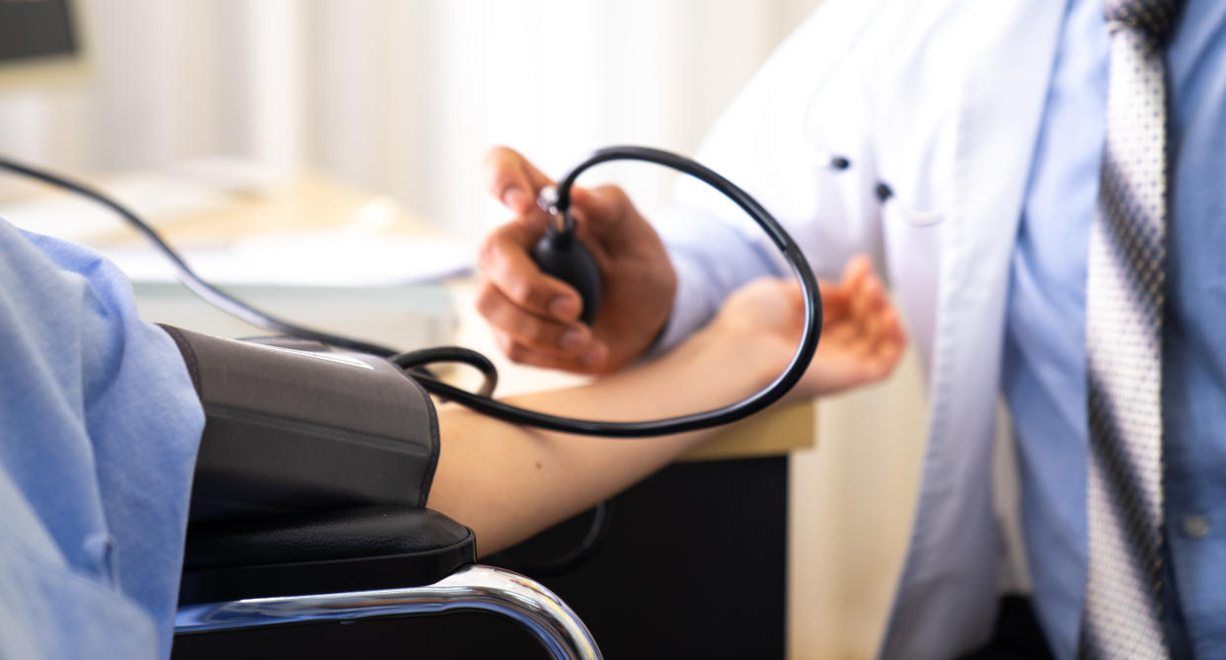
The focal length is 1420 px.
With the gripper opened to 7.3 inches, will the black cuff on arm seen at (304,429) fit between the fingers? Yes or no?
Yes.
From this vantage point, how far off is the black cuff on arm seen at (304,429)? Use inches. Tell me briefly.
Roughly 31.3 inches.
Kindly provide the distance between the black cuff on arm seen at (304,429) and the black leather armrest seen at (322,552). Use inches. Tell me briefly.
Straight line: 2.8 inches.
